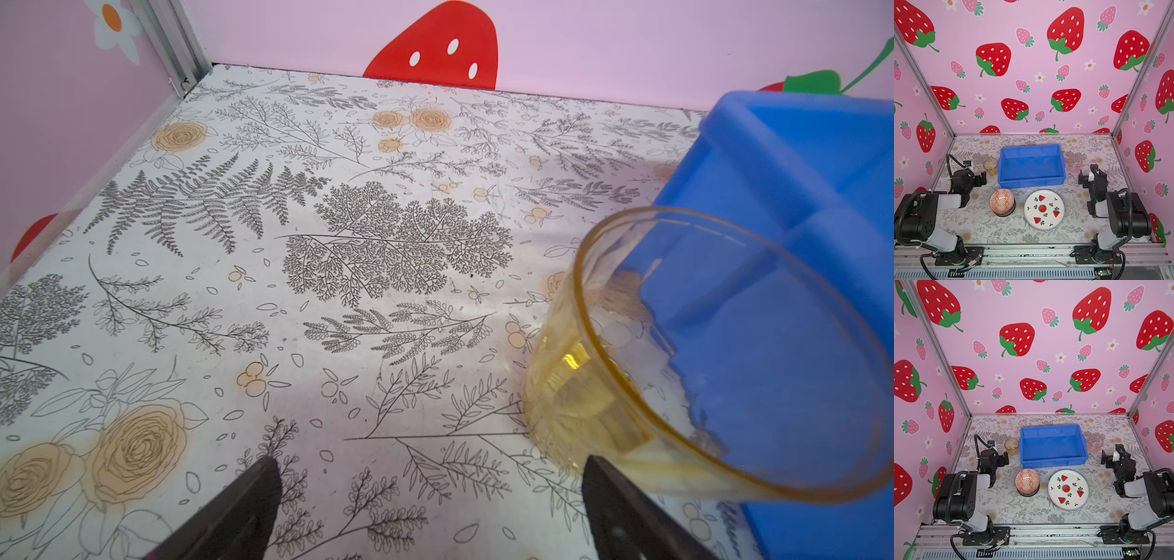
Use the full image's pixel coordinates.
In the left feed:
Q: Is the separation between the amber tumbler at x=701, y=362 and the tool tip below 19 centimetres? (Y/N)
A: Y
